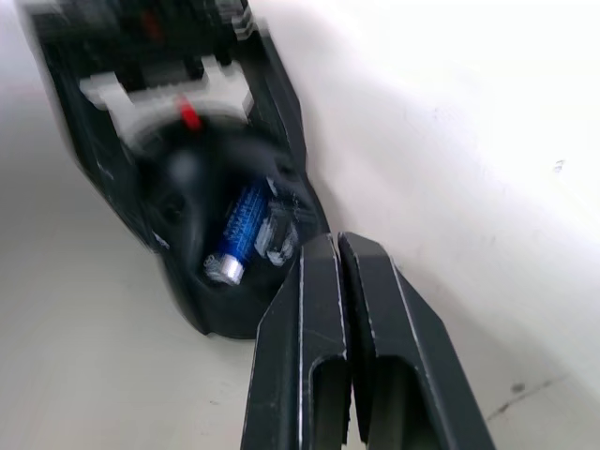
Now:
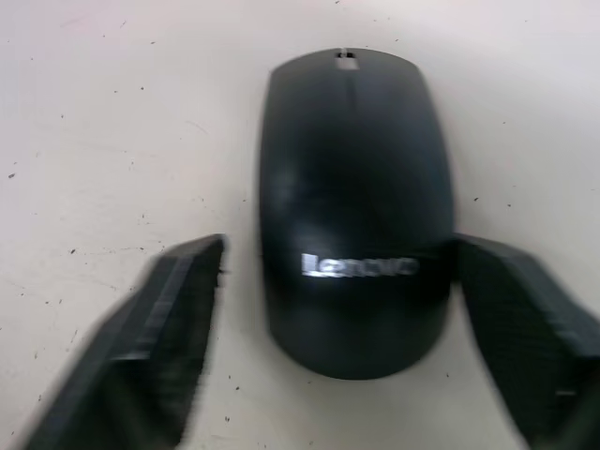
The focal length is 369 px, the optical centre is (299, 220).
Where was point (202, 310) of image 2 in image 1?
on the gripper
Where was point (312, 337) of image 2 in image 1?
moved
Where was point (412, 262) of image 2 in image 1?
moved
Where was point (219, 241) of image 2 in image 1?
on the gripper
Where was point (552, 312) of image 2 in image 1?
on the gripper
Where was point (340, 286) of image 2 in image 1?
moved
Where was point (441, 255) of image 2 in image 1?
moved
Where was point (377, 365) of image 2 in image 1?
moved
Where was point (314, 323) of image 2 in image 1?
moved
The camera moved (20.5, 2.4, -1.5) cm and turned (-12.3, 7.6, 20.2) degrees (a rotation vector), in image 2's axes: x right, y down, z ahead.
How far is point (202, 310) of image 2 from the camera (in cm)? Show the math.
Same point in image 1: it moves with the camera, so can't triangulate
Estimated depth ≈ 8.2 cm
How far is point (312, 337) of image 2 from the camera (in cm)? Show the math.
Same point in image 1: it moved, so can't triangulate
Estimated depth ≈ 9.1 cm
